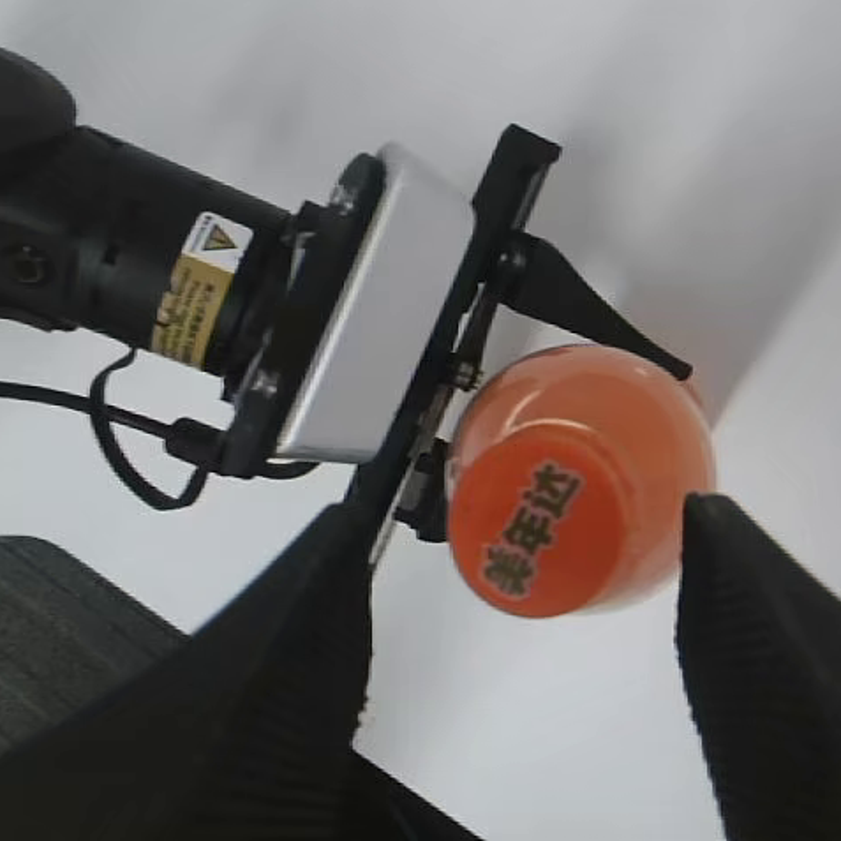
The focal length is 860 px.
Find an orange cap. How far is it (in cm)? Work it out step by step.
Location: (536, 513)
Edges: (499, 444), (580, 607)
Apparent size = sqrt((580 - 499)^2 + (607 - 444)^2) = 182 px
Physical size ≈ 2.8 cm
Distance from the camera = focal length * physical size / apparent size = 860 * 2.8 / 182 = 13.2 cm
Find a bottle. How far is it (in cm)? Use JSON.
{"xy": [579, 457], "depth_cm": 13.4}
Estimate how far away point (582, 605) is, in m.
0.133
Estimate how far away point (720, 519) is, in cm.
10.8
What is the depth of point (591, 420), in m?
0.159
